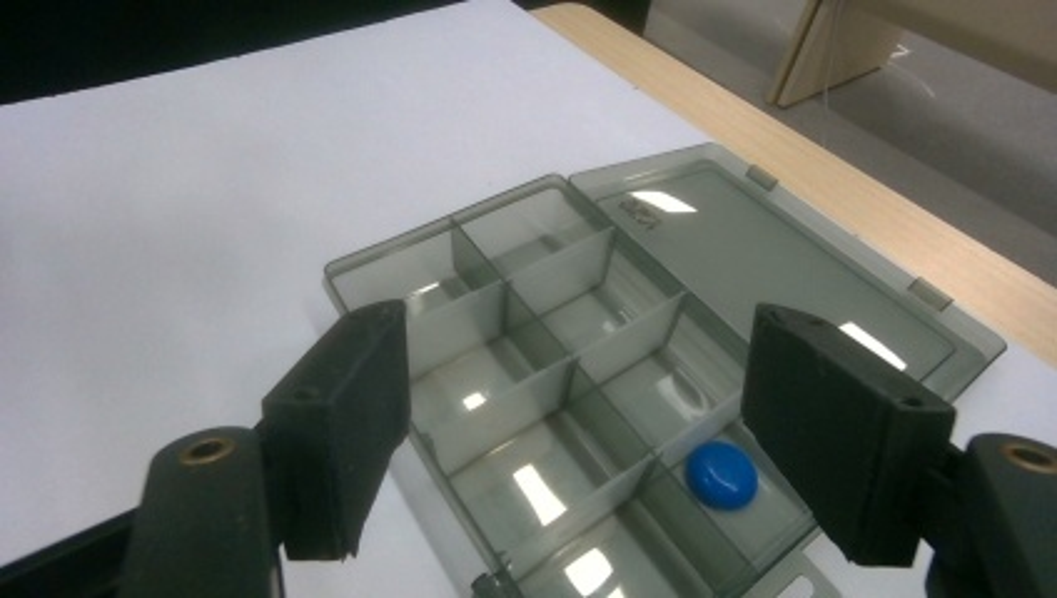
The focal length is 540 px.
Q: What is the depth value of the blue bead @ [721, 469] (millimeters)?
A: The blue bead @ [721, 469] appears at a camera distance of 218mm.
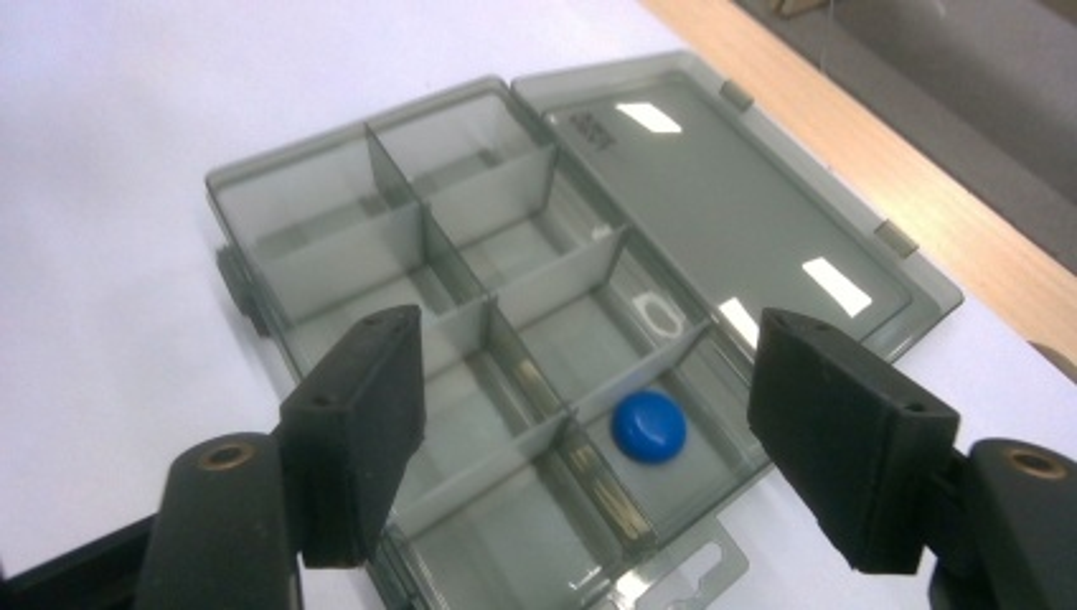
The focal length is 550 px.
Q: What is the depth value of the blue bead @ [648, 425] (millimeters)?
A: The blue bead @ [648, 425] appears at a camera distance of 207mm.
